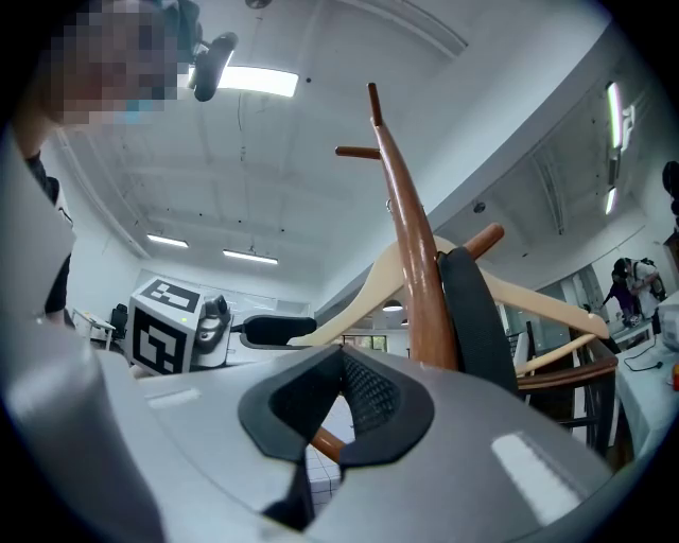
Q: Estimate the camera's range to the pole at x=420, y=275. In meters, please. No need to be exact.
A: The depth is 0.11 m.
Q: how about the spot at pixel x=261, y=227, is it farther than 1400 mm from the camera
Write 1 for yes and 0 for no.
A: 1
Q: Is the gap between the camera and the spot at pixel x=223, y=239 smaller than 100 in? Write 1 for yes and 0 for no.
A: 0
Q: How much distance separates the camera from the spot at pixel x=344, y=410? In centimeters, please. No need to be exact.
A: It's 91 cm away.
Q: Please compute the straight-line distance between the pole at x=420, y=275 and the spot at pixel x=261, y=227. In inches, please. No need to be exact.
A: Best guess: 154 in.
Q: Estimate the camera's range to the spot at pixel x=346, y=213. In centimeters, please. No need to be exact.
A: Depth: 302 cm.
